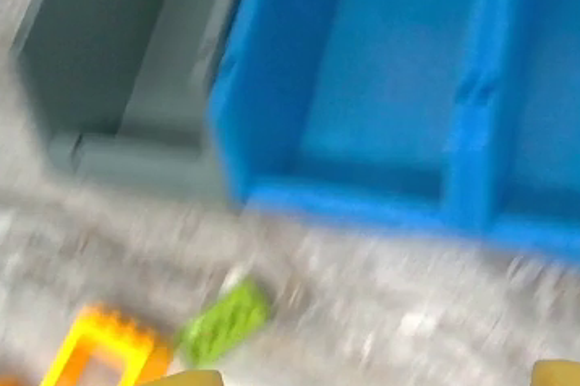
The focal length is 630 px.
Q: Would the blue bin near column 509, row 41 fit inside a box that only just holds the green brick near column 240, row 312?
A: no
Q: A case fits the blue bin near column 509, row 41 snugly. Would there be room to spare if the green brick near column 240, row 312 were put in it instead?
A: yes
